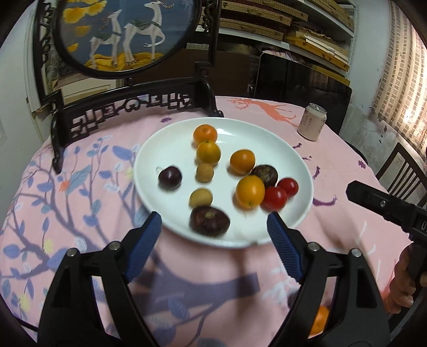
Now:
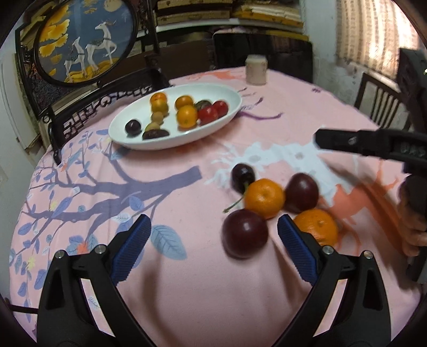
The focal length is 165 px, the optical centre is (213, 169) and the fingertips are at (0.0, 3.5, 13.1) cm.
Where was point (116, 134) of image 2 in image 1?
[146, 179]
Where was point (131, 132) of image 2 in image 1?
[167, 183]
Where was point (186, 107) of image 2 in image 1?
[252, 178]
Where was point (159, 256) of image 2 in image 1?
out of view
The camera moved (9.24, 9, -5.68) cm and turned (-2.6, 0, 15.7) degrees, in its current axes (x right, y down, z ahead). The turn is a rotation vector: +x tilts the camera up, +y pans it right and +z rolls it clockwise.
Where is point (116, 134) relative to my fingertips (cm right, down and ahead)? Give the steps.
Same point in image 1: (146, 179)
Lens distortion: too large to triangulate
Estimated depth ~ 24.9 cm
Right of the camera ~ -17.1 cm
Down from the camera ~ -6.2 cm
From the fingertips = (right, down, depth) - fingertips = (-17.1, -6.2, 24.9) - (0.0, 3.5, 13.1) = (-17.1, -9.7, 11.8) cm
Between the fingers? no
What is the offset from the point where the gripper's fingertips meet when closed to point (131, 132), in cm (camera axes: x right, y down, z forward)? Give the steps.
Same point in image 1: (167, 183)
Lens distortion: too large to triangulate
Estimated depth ~ 25.4 cm
Right of the camera ~ -14.2 cm
Down from the camera ~ -6.4 cm
From the fingertips = (right, down, depth) - fingertips = (-14.2, -6.4, 25.4) - (0.0, 3.5, 13.1) = (-14.2, -9.9, 12.3) cm
Between the fingers? no
